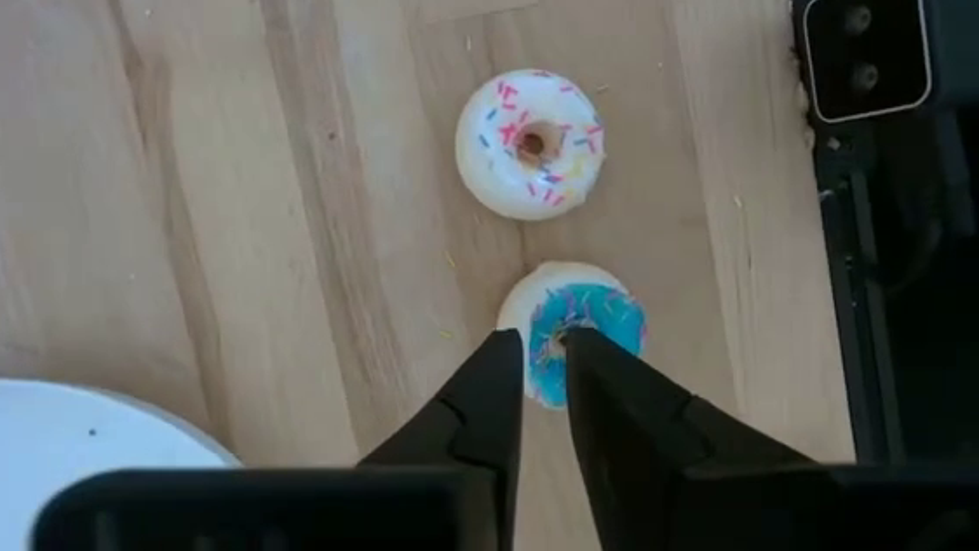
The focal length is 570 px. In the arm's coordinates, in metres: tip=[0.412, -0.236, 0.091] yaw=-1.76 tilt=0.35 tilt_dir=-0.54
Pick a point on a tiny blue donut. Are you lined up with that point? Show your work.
Tiny blue donut: pixel (612, 314)
Spot straight below the gripper: (484, 291)
Error right in the picture ≈ 0.040 m
Error up in the picture ≈ -0.007 m
Picture right, in the arm's axes = (cos(yaw), sin(yaw)) = (cos(-1.76), sin(-1.76)) = (-0.188, -0.982)
Picture up, in the arm's axes = (-sin(yaw), cos(yaw)) = (0.982, -0.188)
Move = error right × picture right + error up × picture up = 0.040 × (-0.188, -0.982) + (-0.007) × (0.982, -0.188) = (-0.014, -0.038) m
Target = tip + move = (0.412, -0.236) + (-0.014, -0.038) = (0.398, -0.274) m
Length of the move = √((-0.014)² + (-0.038)²) = 0.040 m
Lined up (within 0.02 m)? 0.040 ≥ 0.02, so no
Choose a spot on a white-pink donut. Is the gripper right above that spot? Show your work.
White-pink donut: pixel (532, 143)
Spot straight below the gripper: (484, 291)
Error right in the picture ≈ 0.013 m
Error up in the picture ≈ 0.049 m
Picture right, in the arm's axes = (cos(yaw), sin(yaw)) = (cos(-1.76), sin(-1.76)) = (-0.188, -0.982)
Picture up, in the arm's axes = (-sin(yaw), cos(yaw)) = (0.982, -0.188)
Move = error right × picture right + error up × picture up = 0.013 × (-0.188, -0.982) + 0.049 × (0.982, -0.188) = (0.046, -0.022) m
Target = tip + move = (0.412, -0.236) + (0.046, -0.022) = (0.458, -0.258) m
Length of the move = √(0.046² + (-0.022)²) = 0.051 m
Lined up (within 0.02 m)? 0.051 ≥ 0.02, so no
